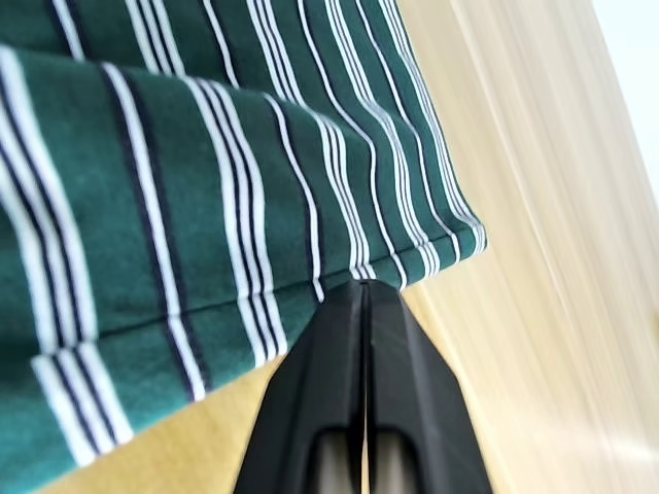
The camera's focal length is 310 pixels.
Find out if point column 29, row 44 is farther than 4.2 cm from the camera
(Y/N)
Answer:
Y
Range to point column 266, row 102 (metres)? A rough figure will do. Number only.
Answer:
0.10
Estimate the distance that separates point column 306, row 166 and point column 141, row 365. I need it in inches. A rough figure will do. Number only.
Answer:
3
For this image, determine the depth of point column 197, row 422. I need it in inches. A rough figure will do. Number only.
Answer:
4
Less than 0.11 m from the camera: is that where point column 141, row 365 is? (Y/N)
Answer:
Y
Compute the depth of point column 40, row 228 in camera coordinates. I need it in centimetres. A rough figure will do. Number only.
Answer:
8
